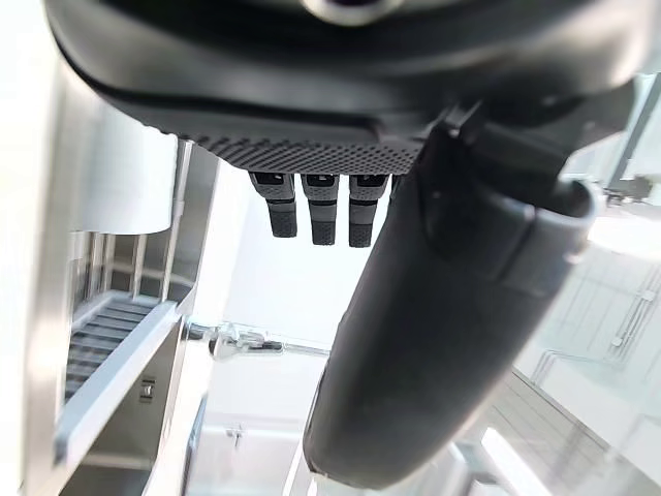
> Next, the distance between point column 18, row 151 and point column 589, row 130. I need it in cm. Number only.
18.2
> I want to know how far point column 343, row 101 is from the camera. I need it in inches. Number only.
1.8
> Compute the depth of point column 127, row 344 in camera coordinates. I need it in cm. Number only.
31.0
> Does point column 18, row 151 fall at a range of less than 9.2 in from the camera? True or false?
True
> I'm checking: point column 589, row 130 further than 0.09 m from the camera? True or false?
False
